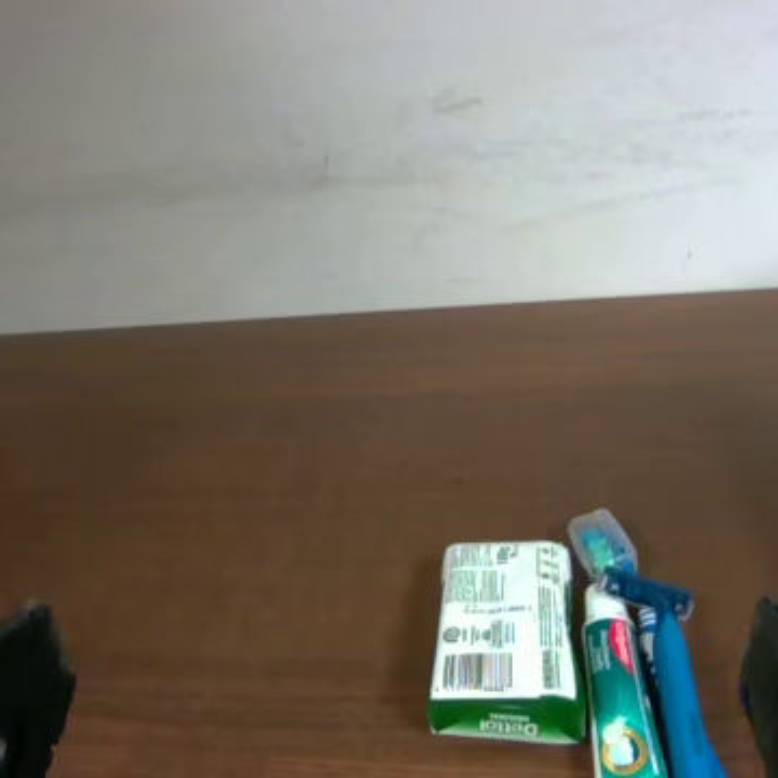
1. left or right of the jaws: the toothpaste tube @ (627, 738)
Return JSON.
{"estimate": "right"}
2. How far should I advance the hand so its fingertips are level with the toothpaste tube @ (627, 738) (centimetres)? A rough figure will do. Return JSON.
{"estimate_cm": 9}
